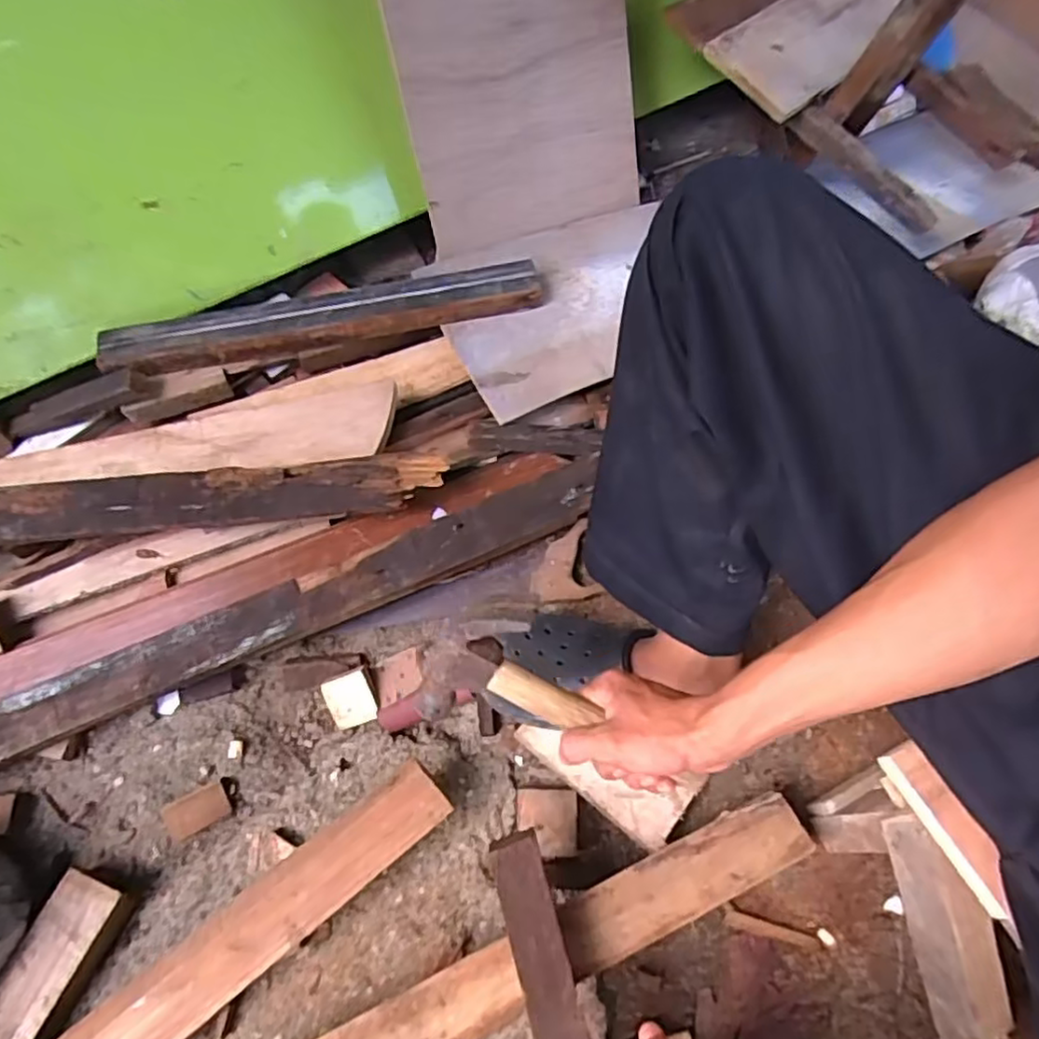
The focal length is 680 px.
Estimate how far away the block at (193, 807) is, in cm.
69.9
